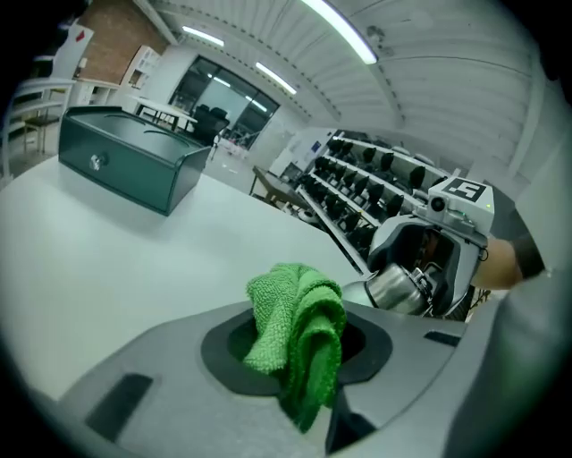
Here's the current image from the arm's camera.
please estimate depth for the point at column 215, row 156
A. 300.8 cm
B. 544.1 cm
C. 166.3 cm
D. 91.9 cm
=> A.
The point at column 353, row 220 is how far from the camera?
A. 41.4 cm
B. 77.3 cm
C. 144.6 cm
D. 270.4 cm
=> C.
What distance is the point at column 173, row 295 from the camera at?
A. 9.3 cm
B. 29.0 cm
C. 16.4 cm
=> A.
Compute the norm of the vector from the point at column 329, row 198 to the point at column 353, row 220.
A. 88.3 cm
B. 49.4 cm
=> B.
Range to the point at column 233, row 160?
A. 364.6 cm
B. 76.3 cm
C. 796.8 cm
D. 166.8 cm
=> A.
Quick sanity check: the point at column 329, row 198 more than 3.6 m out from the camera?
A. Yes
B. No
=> B.
